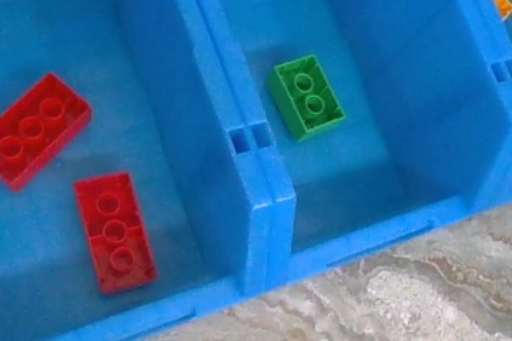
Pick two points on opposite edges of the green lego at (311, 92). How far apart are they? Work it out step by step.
Actual span ≈ 3.7 cm
Edges: (279, 108), (329, 84)
Span in the image = √((329 - 279)² + (108 - 84)²) = 55 px
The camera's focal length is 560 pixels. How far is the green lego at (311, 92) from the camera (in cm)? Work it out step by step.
Distance = focal length × actual span / span in the image = 560 × 3.7 / 55 = 37.7 cm
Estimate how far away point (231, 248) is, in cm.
28.6
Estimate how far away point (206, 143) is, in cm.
27.2
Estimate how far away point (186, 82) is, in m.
0.27
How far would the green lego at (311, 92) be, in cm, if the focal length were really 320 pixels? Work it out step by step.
Distance = focal length × actual span / span in the image = 320 × 3.7 / 55 = 21.5 cm
